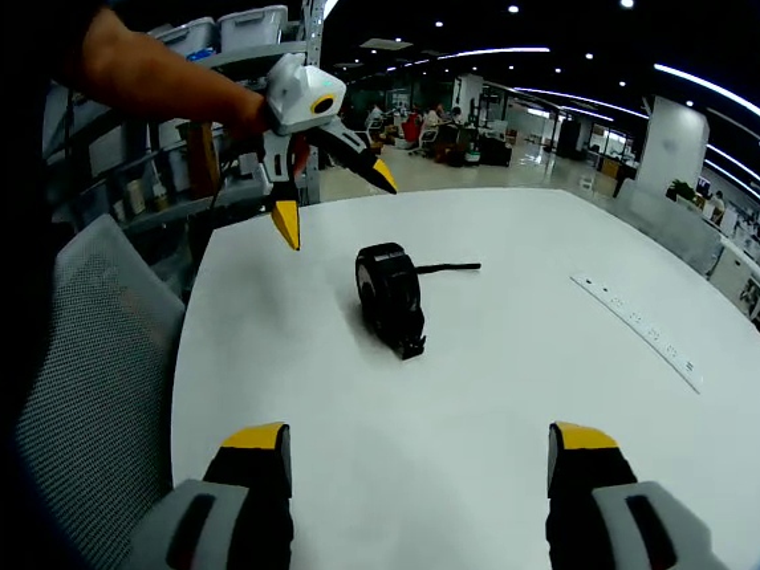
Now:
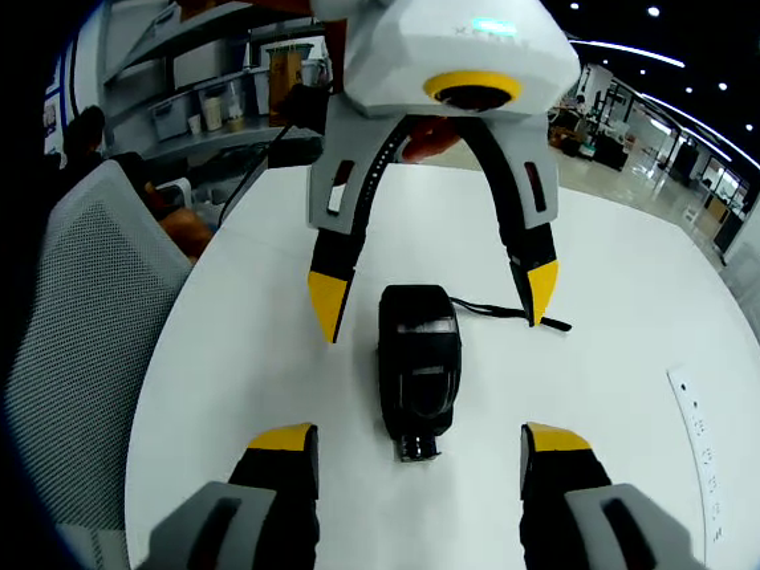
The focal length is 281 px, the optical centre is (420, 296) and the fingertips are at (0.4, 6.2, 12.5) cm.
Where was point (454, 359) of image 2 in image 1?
[413, 272]
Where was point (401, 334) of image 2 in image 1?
[378, 261]
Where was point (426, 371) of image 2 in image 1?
[399, 274]
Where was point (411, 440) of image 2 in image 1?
[405, 341]
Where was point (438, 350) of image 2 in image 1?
[403, 261]
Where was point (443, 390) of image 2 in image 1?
[412, 291]
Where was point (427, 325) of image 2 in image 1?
[392, 254]
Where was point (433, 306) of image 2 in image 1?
[391, 247]
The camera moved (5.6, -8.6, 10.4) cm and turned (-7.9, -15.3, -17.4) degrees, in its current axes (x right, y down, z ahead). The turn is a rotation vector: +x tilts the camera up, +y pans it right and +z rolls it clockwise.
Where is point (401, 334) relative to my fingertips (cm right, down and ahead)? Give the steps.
Same point in image 1: (378, 261)
Lens distortion: small
Corrected for the turn = (378, 261) rotated by (7.9, 15.3, 17.4) degrees = (471, 221)
Shift in y = 221 − 334 = -113 px
Pixels from centre = 221 − 296 = -75 px
Depth = (focal length × move down − pixels from centre × move ahead) / shift = (281 × (-8.6) − (-75) × 10.4) / (-113) = (-2416.6 − (-780)) / (-113) = -1636.6 / (-113) = 14.5 cm
Right of the camera = (x − centre x) × depth / focal length = (401 − 420) × 14.5 / 281 = -1.0 cm
Down from the camera = (y − centre y) × depth / focal length = (334 − 296) × 14.5 / 281 = 2.0 cm
From the fingertips = (right, down, depth) − fingertips = (-1.0, 2.0, 14.5) − (0.4, 6.2, 12.5) = (-1.4, -4.2, 2.0) cm
Between the fingers? no
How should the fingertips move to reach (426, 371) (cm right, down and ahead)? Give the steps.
Same point in image 1: (399, 274)
Lens distortion: small
Corrected for the turn = (399, 274) rotated by (7.9, 15.3, 17.4) degrees = (488, 240)
Shift in y = 240 − 371 = -131 px
Pixels from centre = 240 − 296 = -56 px
Depth = (focal length × move down − pixels from centre × move ahead) / shift = (281 × (-8.6) − (-56) × 10.4) / (-131) = (-2416.6 − (-582.4)) / (-131) = -1834.2 / (-131) = 14.0 cm
Right of the camera = (x − centre x) × depth / focal length = (426 − 420) × 14.0 / 281 = 0.3 cm
Down from the camera = (y − centre y) × depth / focal length = (371 − 296) × 14.0 / 281 = 3.7 cm
From the fingertips = (right, down, depth) − fingertips = (0.3, 3.7, 14.0) − (0.4, 6.2, 12.5) = (-0.1, -2.5, 1.5) cm
Between the fingers? no
